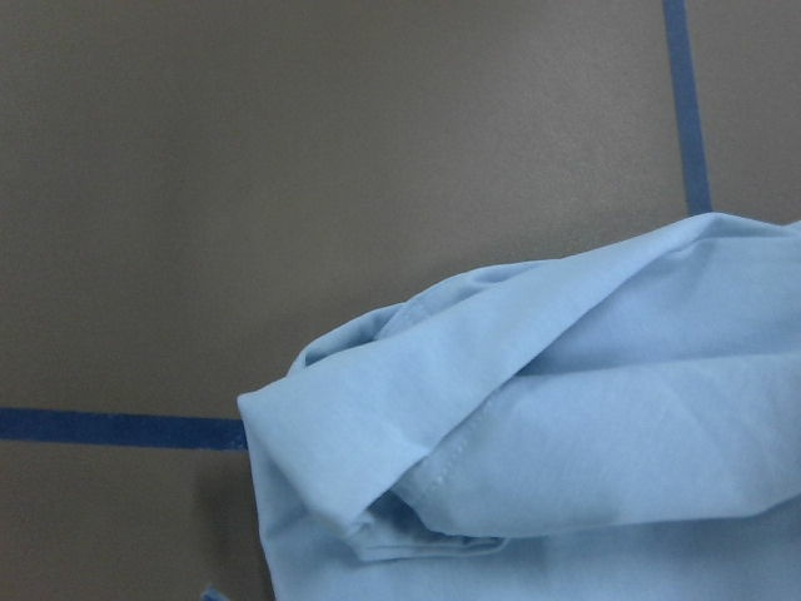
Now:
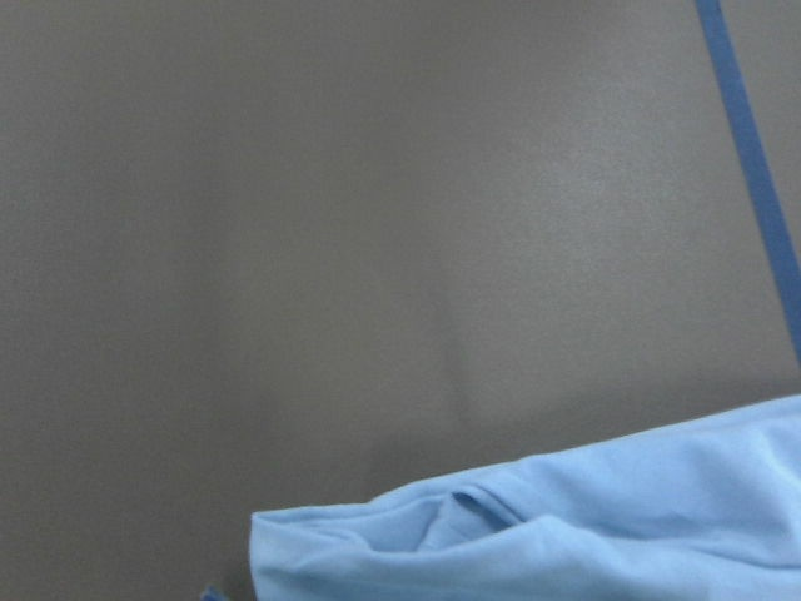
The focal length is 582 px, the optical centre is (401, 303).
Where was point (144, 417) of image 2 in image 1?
[131, 182]
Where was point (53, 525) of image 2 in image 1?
[44, 258]
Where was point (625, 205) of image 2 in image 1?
[564, 64]
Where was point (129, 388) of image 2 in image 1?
[119, 158]
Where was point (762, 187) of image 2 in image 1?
[683, 64]
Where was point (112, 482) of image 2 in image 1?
[98, 230]
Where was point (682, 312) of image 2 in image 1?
[599, 153]
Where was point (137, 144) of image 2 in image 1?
out of view
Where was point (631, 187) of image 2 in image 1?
[572, 49]
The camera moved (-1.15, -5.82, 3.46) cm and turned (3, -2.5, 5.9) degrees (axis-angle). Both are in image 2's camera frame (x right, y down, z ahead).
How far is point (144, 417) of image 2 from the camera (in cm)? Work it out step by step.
In image 1: (131, 182)
Lens distortion: small
Without the rotation = (131, 182) rotated by (-3, 2.5, -5.9) degrees = (154, 242)
Parallax in y = 242 - 417 = -175 px
Pixels from centre = 242 - 303 = -61 px
Depth = (focal length × move down - pixels from centre × move ahead) / parallax = (582 × (-5.82) - (-61) × 3.46) / (-175) = (-3387.24 - (-211.06)) / (-175) = -3176.18 / (-175) = 18.1 cm
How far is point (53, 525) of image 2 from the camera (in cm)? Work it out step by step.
In image 1: (44, 258)
Lens distortion: small
Without the rotation = (44, 258) rotated by (-3, 2.5, -5.9) degrees = (77, 324)
Parallax in y = 324 - 525 = -201 px
Pixels from centre = 324 - 303 = 21 px
Depth = (focal length × move down - pixels from centre × move ahead) / parallax = (582 × (-5.82) - 21 × 3.46) / (-201) = (-3387.24 - 72.66) / (-201) = -3459.9 / (-201) = 17.2 cm
